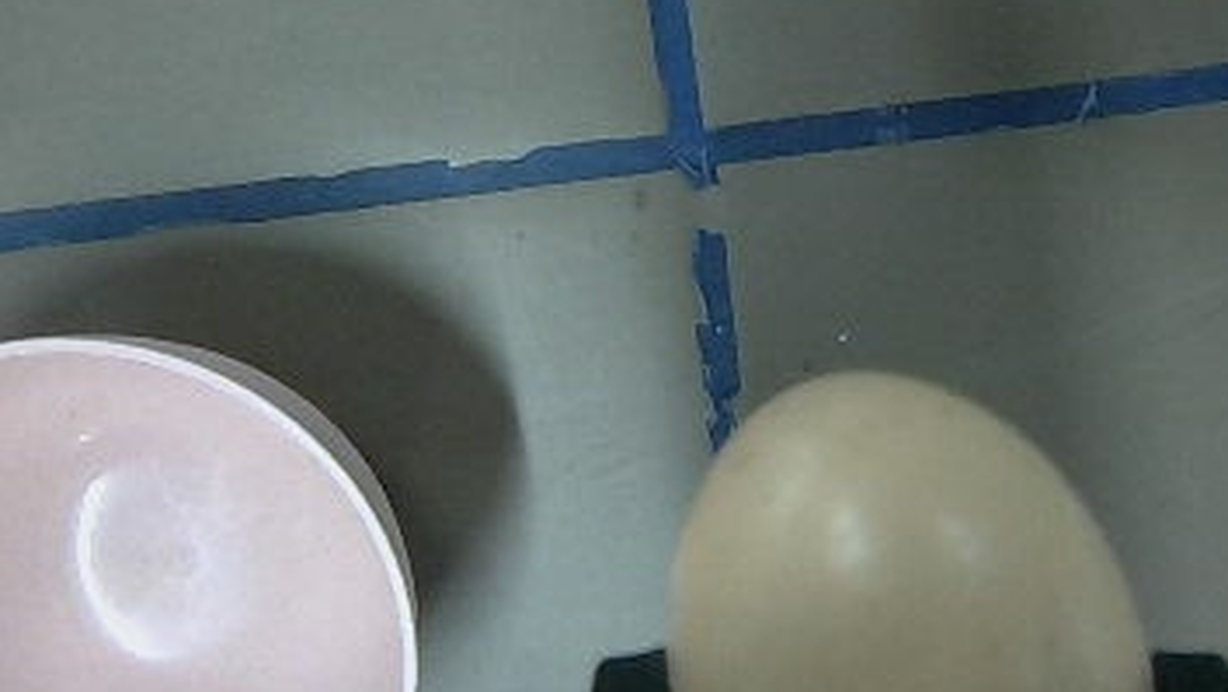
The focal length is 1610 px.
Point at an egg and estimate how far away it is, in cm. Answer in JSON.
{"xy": [902, 645], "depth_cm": 13.7}
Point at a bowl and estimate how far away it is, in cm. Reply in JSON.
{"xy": [74, 645], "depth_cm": 41.7}
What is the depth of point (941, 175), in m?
0.42
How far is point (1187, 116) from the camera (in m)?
0.42
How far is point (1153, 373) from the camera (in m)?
0.43
